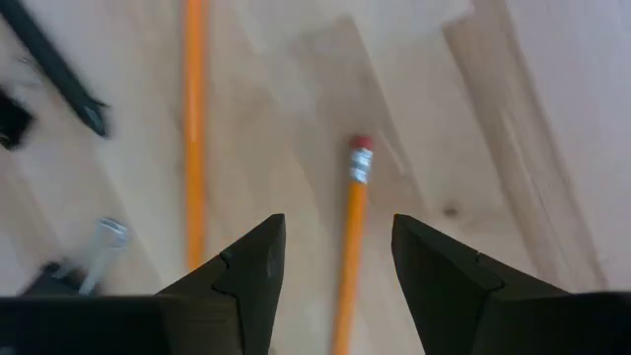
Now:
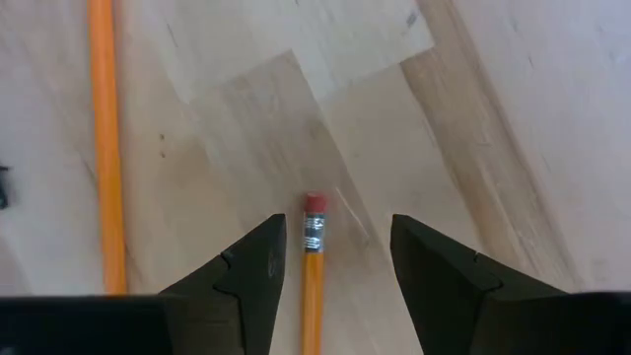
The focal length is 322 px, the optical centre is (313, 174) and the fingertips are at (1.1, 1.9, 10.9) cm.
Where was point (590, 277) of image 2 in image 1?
[594, 224]
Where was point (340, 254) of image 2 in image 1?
[380, 186]
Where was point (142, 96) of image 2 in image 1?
[222, 47]
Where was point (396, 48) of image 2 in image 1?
[440, 11]
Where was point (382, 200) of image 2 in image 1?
[418, 143]
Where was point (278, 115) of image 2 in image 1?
[336, 69]
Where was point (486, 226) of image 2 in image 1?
[505, 170]
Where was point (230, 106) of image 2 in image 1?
[296, 59]
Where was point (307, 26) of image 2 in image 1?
out of view
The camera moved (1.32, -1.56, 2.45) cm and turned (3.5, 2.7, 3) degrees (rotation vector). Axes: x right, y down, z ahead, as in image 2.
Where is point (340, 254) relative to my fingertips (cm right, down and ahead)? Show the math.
Same point in image 1: (380, 186)
Lens distortion: small
Corrected for the turn = (380, 186) rotated by (-3.5, -2.7, -3) degrees = (366, 202)
Disparity in y = 202 - 254 = -52 px
Pixels from centre = 202 - 174 = 28 px
Depth = (focal length * move down - pixels from centre * move ahead) / disparity = (322 * (-1.56) - 28 * 2.45) / (-52) = (-502.32 - 68.6) / (-52) = -570.92 / (-52) = 11.0 cm
Right of the camera = (x - centre x) * depth / focal length = (340 - 313) * 11.0 / 322 = 0.9 cm
Down from the camera = (y - centre y) * depth / focal length = (254 - 174) * 11.0 / 322 = 2.7 cm
Offset = (right, down, depth) - fingertips = (0.9, 2.7, 11.0) - (1.1, 1.9, 10.9) = (-0.2, 0.8, 0.1) cm
Between the fingers? yes
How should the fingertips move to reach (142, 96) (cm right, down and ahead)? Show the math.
Same point in image 1: (222, 47)
Lens distortion: small
Corrected for the turn = (222, 47) rotated by (-3.5, -2.7, -3) degrees = (202, 73)
Disparity in x = 202 - 142 = 60 px
Pixels from centre = 202 - 313 = -111 px
Depth = (focal length * move right - pixels from centre * move ahead) / disparity = (322 * 1.32 - (-111) * 2.45) / 60 = (425.04 - (-271.95)) / 60 = 696.99 / 60 = 11.6 cm
Right of the camera = (x - centre x) * depth / focal length = (142 - 313) * 11.6 / 322 = -6.2 cm
Down from the camera = (y - centre y) * depth / focal length = (96 - 174) * 11.6 / 322 = -2.8 cm
Offset = (right, down, depth) - fingertips = (-6.2, -2.8, 11.6) - (1.1, 1.9, 10.9) = (-7.3, -4.7, 0.7) cm
Between the fingers? no
